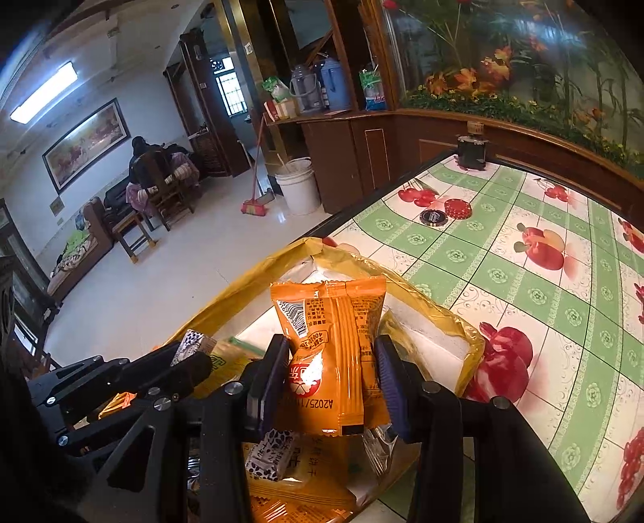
measured depth of the point at <341, 318> ... 11 centimetres
which farther the upright orange packet at <330, 341> vs the point at <474, 156> ... The point at <474, 156>
more distant: the point at <326, 282> or the point at <176, 312> ... The point at <176, 312>
more distant: the point at <244, 210> or the point at <145, 219> ... The point at <145, 219>
distance camera to the point at <373, 305> ... 12 centimetres
3D distance between the point at <176, 312> and the upright orange packet at <330, 341> ... 167 centimetres
